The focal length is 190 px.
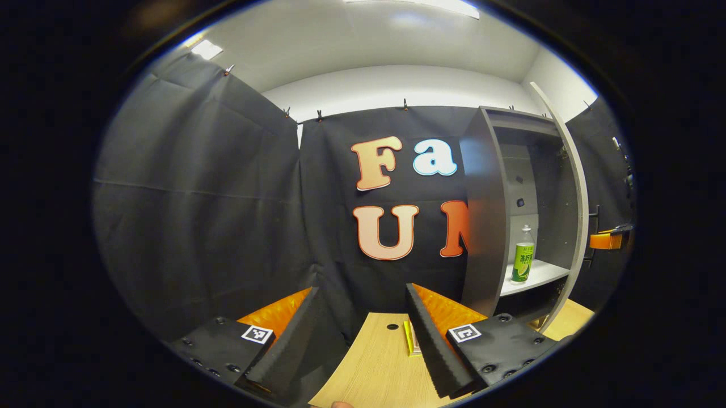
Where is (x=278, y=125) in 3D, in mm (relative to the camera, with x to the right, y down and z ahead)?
(-455, -502, 835)

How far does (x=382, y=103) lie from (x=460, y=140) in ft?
2.078

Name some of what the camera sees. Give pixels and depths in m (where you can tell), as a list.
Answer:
- white shelf (541,275)
- clear bottle (523,255)
- wooden table (374,368)
- grey cabinet (482,226): 0.548 m

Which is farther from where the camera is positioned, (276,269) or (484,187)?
(276,269)

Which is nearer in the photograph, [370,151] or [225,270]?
[225,270]

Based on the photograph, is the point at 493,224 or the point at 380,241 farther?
the point at 380,241

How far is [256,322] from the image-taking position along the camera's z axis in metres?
0.077

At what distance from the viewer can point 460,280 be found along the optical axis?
0.767 metres

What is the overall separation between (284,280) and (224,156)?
65.0 centimetres

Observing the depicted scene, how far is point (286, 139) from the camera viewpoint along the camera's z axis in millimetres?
916

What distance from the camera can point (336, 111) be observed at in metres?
1.110

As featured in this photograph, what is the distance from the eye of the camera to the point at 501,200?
0.398 metres

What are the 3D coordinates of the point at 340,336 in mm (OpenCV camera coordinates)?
(-152, 1053, 966)

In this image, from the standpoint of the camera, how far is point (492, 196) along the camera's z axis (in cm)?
46.3

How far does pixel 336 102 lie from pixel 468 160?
116.2 centimetres

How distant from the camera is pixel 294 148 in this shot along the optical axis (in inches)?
39.10

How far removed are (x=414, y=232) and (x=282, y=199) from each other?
68.6 centimetres

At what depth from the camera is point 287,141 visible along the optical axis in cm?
92.4
